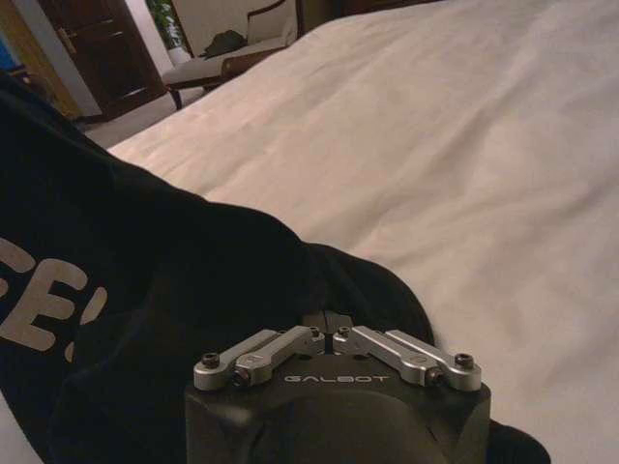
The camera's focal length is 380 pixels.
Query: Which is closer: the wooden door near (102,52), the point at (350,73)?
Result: point at (350,73)
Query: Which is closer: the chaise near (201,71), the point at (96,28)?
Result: chaise near (201,71)
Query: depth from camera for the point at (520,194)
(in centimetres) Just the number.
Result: 30.0
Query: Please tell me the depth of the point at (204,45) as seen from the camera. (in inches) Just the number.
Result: 152.8
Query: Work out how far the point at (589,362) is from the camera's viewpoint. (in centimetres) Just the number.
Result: 19.1
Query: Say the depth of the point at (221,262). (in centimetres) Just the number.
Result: 25.3
